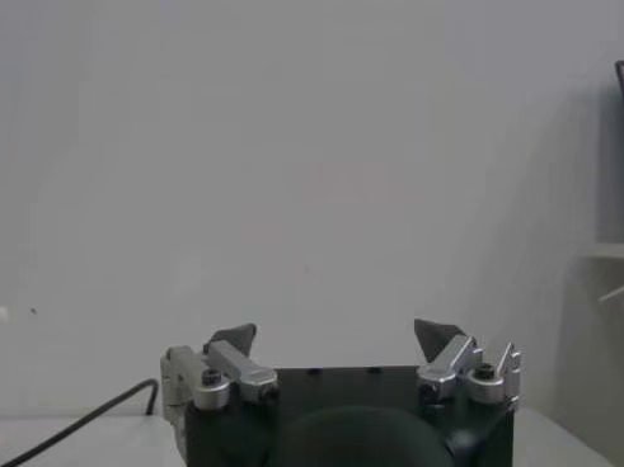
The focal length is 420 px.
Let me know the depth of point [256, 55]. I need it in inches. around 20.9 in
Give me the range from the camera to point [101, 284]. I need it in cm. around 51.6 cm
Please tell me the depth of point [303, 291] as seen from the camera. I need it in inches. around 21.3 in
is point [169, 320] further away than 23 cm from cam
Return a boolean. true
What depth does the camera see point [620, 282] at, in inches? around 21.5 in
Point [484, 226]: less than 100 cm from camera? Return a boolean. true
